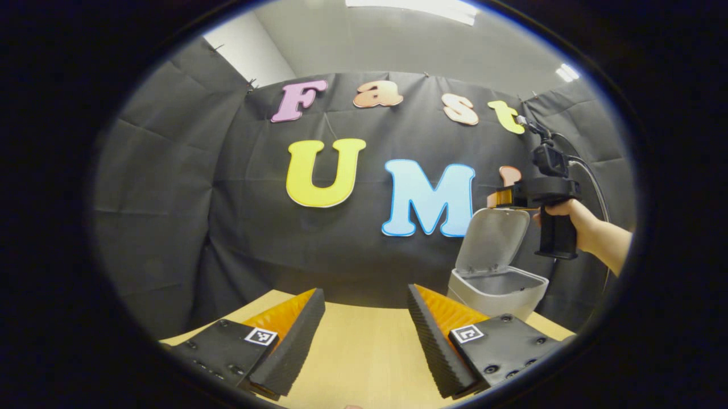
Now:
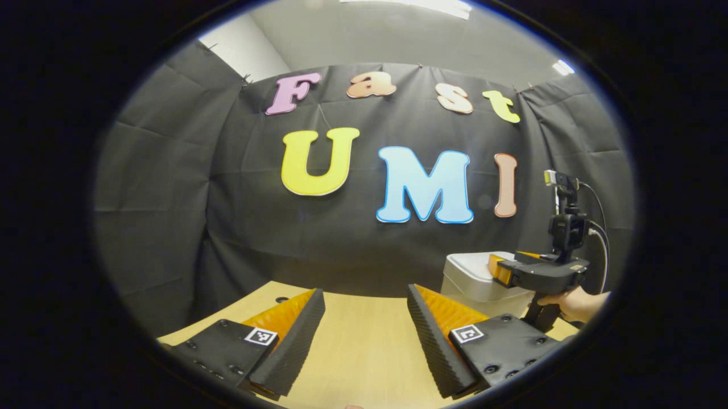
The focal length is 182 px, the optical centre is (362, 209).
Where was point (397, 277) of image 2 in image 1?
[400, 289]
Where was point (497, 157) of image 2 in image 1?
[502, 169]
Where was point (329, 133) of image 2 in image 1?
[335, 143]
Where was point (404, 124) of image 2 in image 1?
[410, 135]
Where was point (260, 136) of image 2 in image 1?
[265, 144]
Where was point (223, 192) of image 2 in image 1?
[227, 199]
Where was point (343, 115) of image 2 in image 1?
[349, 125]
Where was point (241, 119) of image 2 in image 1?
[246, 125]
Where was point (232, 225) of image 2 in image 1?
[235, 233]
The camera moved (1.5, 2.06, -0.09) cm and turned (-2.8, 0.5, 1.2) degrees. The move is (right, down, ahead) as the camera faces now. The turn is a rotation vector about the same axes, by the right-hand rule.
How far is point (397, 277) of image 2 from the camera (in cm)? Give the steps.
Match in image 1: (400, 289)
Lens distortion: too large to triangulate
Estimated depth ≈ 69.2 cm
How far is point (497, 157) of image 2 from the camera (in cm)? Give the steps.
Match in image 1: (502, 169)
Lens distortion: too large to triangulate
Estimated depth ≈ 63.5 cm
